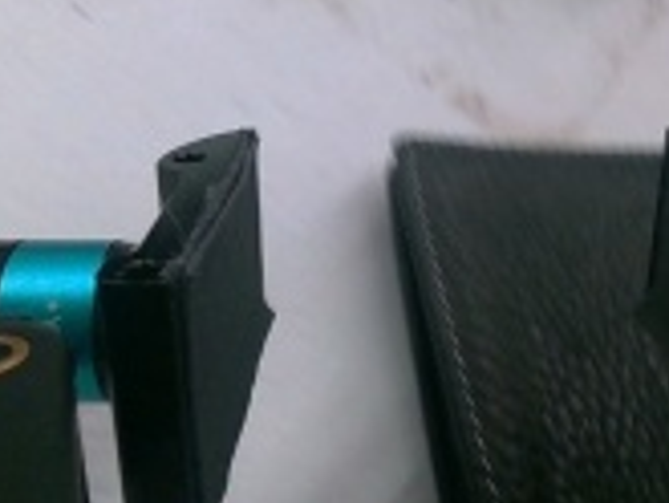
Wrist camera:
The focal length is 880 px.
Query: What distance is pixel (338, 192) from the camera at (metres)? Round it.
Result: 0.15 metres.
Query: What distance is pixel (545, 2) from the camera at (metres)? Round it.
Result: 0.19 metres.
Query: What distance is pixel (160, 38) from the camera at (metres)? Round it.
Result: 0.16 metres.
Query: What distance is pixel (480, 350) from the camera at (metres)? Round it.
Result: 0.13 metres.
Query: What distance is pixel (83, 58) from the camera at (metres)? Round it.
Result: 0.15 metres.
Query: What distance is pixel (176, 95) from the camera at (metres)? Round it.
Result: 0.15 metres.
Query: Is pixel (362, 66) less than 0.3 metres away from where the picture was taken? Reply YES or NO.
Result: YES.
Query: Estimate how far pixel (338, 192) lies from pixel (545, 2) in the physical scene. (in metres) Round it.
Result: 0.08 metres.
